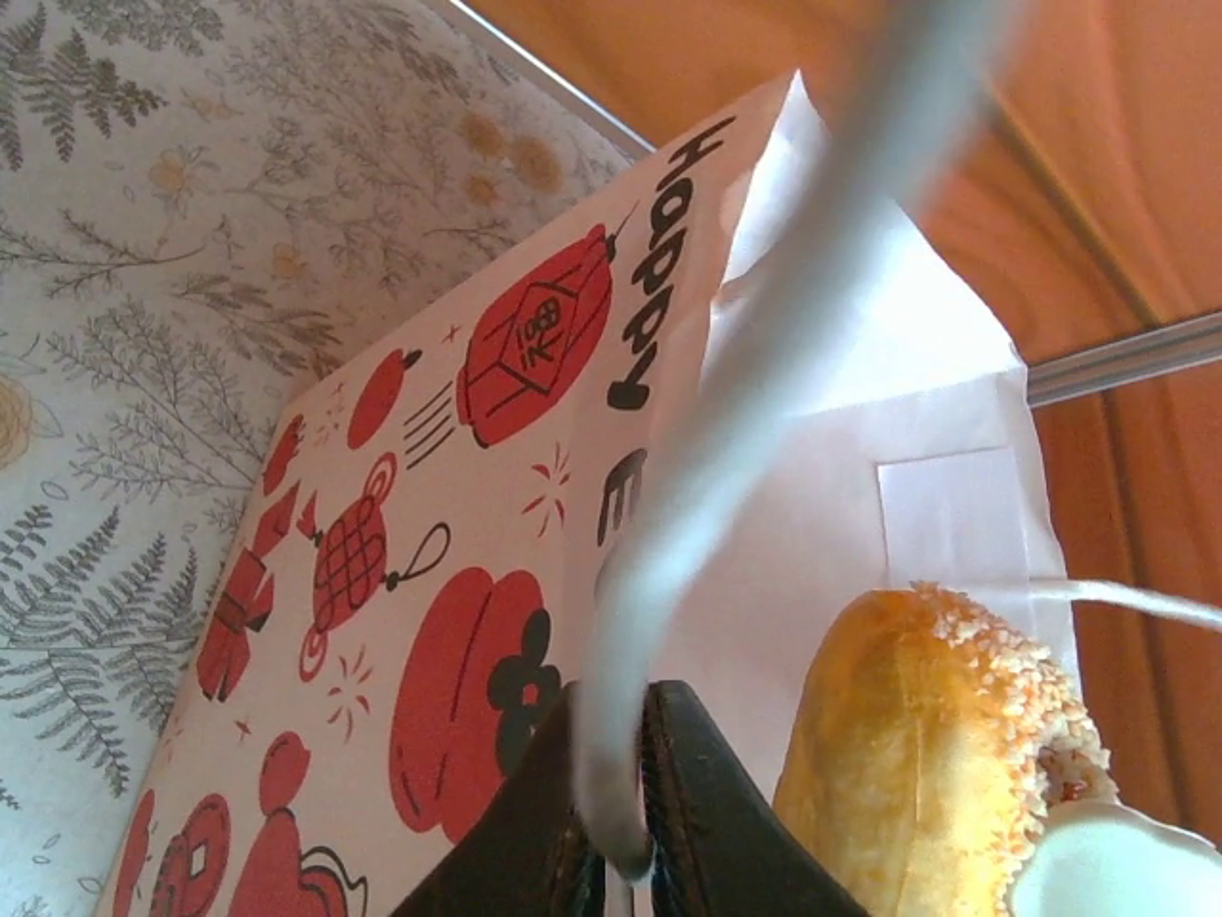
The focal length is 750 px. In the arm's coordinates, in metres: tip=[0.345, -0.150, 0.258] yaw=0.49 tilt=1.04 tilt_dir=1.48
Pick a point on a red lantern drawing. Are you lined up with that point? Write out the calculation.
Red lantern drawing: at (478, 688)
Going straight down, the gripper lands at: (153, 718)
Gap right in the picture: about 0.016 m
Gap up in the picture: about 0.005 m
Picture right, in the arm's axes = (cos(yaw), sin(yaw)) = (cos(0.49), sin(0.49)) = (0.882, 0.471)
Picture up, in the arm's axes = (-sin(yaw), cos(yaw)) = (-0.471, 0.882)
Move = gap right * picture right + gap up * picture up = 0.016 * (0.882, 0.471) + 0.005 * (-0.471, 0.882) = (0.012, 0.012) m
Target = tip + move = (0.345, -0.150) + (0.012, 0.012) = (0.357, -0.138) m
Distance to move = sqrt(0.012^2 + 0.012^2) = 0.017 m
Lined up (within 0.02 m)? 0.017 < 0.02, so yes
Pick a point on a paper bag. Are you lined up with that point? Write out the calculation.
Paper bag: at (447, 491)
Going straight down, the gripper lands at: (153, 718)
Gap right in the picture: about 0.021 m
Gap up in the picture: about 0.054 m
Picture right, in the arm's axes = (cos(yaw), sin(yaw)) = (cos(0.49), sin(0.49)) = (0.882, 0.471)
Picture up, in the arm's axes = (-sin(yaw), cos(yaw)) = (-0.471, 0.882)
Move = gap right * picture right + gap up * picture up = 0.021 * (0.882, 0.471) + 0.054 * (-0.471, 0.882) = (-0.007, 0.058) m
Target = tip + move = (0.345, -0.150) + (-0.007, 0.058) = (0.338, -0.092) m
Distance to move = sqrt((-0.007)^2 + 0.058^2) = 0.058 m
Lined up (within 0.02 m)? 0.058 >= 0.02, so no
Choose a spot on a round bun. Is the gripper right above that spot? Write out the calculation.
Round bun: at (940, 736)
Going straight down, the gripper lands at: (153, 718)
Gap right in the picture: about 0.036 m
Gap up in the picture: about -0.003 m
Picture right, in the arm's axes = (cos(yaw), sin(yaw)) = (cos(0.49), sin(0.49)) = (0.882, 0.471)
Picture up, in the arm's axes = (-sin(yaw), cos(yaw)) = (-0.471, 0.882)
Move = gap right * picture right + gap up * picture up = 0.036 * (0.882, 0.471) + (-0.003) * (-0.471, 0.882) = (0.033, 0.014) m
Target = tip + move = (0.345, -0.150) + (0.033, 0.014) = (0.378, -0.136) m
Distance to move = sqrt(0.033^2 + 0.014^2) = 0.036 m
Lined up (within 0.02 m)? 0.036 >= 0.02, so no
